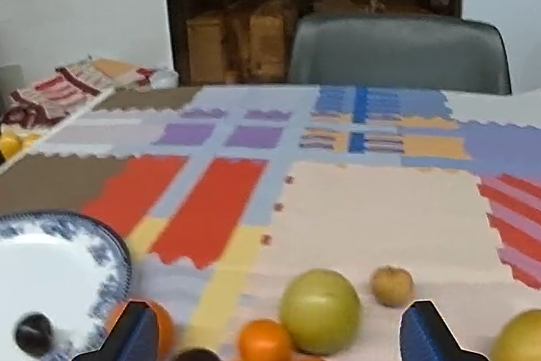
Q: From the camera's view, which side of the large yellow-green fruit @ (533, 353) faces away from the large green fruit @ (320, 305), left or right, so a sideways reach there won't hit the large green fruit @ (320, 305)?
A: right
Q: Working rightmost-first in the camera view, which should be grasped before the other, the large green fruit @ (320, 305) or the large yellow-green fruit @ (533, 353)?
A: the large yellow-green fruit
